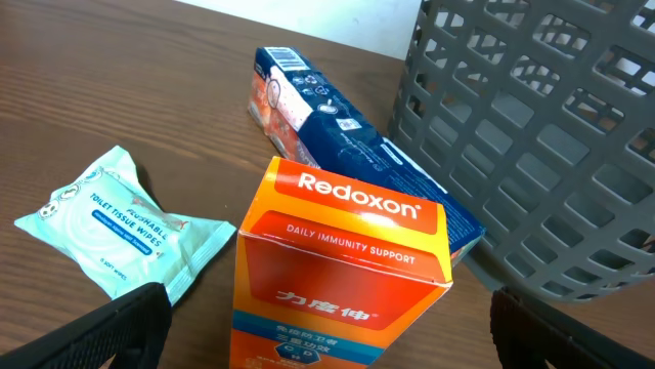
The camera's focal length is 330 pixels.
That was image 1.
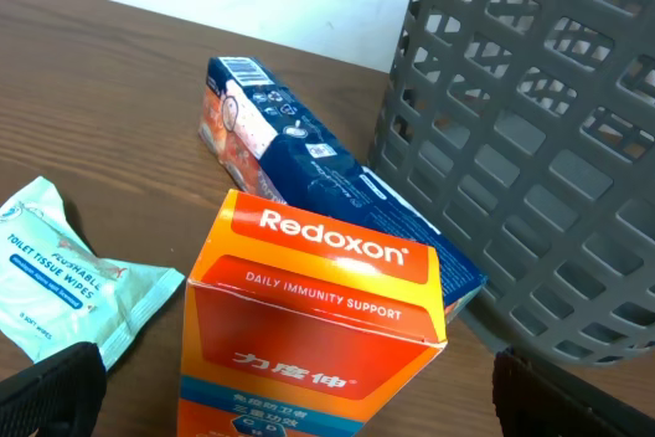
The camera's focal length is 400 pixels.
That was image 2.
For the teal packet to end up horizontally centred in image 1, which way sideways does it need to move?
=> right
